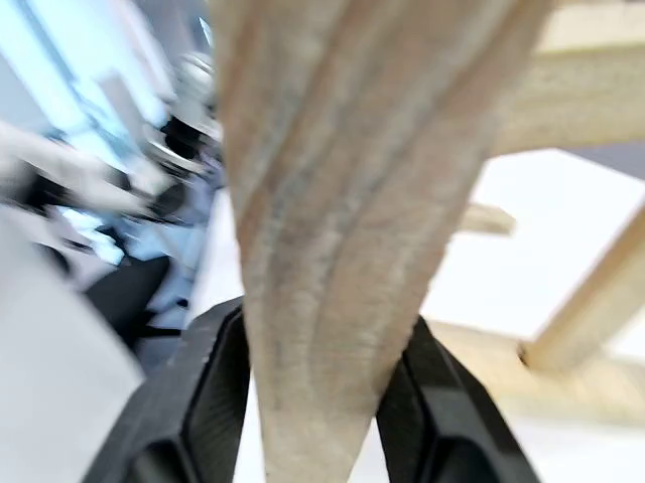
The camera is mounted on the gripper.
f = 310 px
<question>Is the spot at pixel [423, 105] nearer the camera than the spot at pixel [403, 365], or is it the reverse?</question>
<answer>The spot at pixel [423, 105]</answer>
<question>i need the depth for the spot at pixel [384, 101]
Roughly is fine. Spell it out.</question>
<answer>Four centimetres</answer>
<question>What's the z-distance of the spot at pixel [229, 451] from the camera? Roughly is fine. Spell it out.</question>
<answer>Seven centimetres</answer>
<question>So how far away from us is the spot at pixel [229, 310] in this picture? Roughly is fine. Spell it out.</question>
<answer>Eight centimetres</answer>
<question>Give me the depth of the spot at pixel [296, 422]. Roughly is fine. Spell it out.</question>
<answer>Seven centimetres</answer>
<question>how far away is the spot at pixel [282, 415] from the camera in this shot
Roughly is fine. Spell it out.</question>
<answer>Seven centimetres</answer>
